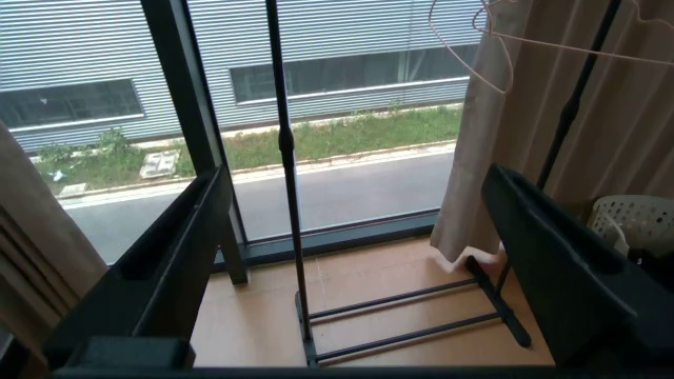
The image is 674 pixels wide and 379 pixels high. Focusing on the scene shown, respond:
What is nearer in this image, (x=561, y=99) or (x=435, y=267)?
(x=561, y=99)

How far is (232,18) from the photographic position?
964 millimetres

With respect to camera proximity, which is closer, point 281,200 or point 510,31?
point 510,31

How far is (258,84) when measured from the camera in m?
1.093

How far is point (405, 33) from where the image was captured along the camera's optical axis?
1.060 meters

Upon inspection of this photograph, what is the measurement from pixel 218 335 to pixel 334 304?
43.1cm

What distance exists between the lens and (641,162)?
1114mm

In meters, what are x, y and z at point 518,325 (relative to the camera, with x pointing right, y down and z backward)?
(0.666, 0.484, -1.212)

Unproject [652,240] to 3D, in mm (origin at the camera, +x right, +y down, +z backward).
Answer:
(1194, 190, -1264)

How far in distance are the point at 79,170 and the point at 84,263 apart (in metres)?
0.301

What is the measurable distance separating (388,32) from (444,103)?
1.205ft

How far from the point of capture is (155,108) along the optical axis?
1042 mm

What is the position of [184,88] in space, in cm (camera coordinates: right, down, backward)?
(-38.3, -26.4, -90.5)

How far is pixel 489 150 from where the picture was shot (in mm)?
1101

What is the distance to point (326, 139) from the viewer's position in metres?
1.273

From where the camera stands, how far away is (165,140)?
1108 millimetres

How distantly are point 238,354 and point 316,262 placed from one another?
0.470m

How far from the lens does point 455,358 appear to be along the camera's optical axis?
1.151 meters

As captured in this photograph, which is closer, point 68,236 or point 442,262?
point 68,236

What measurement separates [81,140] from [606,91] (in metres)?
1.578

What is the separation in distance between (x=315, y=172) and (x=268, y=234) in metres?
0.350
